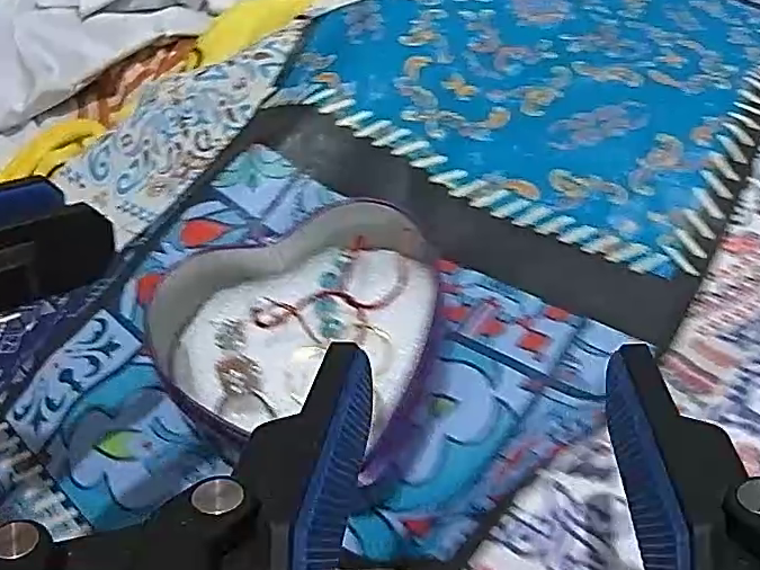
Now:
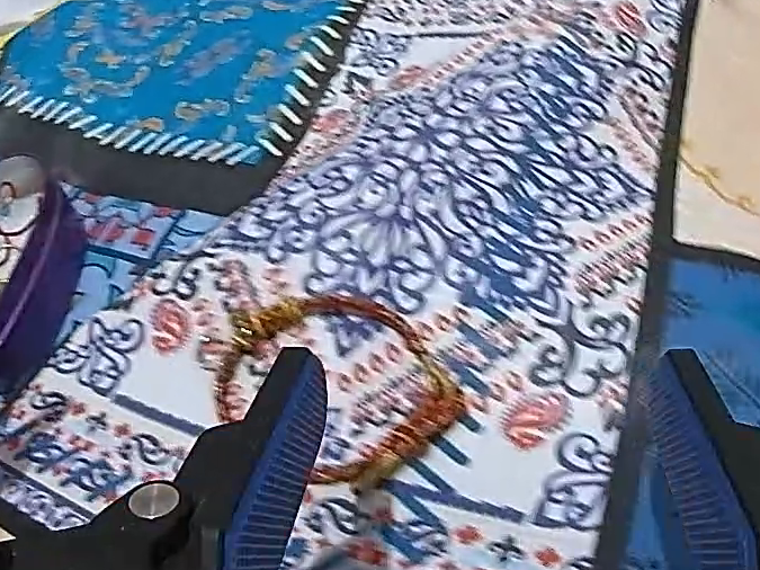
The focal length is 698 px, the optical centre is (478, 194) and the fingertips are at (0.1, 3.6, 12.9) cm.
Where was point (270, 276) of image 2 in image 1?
out of view
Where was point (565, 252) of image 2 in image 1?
out of view
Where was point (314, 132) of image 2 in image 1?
[728, 253]
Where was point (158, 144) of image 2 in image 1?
[533, 218]
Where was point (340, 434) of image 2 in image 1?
out of view
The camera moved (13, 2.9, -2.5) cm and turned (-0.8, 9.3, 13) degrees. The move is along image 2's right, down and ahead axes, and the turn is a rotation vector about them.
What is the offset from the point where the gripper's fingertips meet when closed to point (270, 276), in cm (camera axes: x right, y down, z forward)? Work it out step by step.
Same point in image 1: out of view, so can't triangulate
Depth ≈ 19.8 cm
Right of the camera ≈ -6.1 cm
Down from the camera ≈ 2.4 cm
From the fingertips = (right, down, depth) - fingertips = (-6.1, 2.4, 19.8) - (0.1, 3.6, 12.9) = (-6.2, -1.2, 6.9) cm
Between the fingers? no
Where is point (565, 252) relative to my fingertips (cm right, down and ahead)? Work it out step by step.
Same point in image 1: out of view, so can't triangulate
Depth ≈ 19.5 cm
Right of the camera = (x - centre x) * depth / focal length = (565 - 478) * 19.5 / 698 = 2.4 cm
Down from the camera = (y - centre y) * depth / focal length = (252 - 194) * 19.5 / 698 = 1.6 cm
From the fingertips = (right, down, depth) - fingertips = (2.4, 1.6, 19.5) - (0.1, 3.6, 12.9) = (2.3, -2.0, 6.6) cm
Between the fingers? no
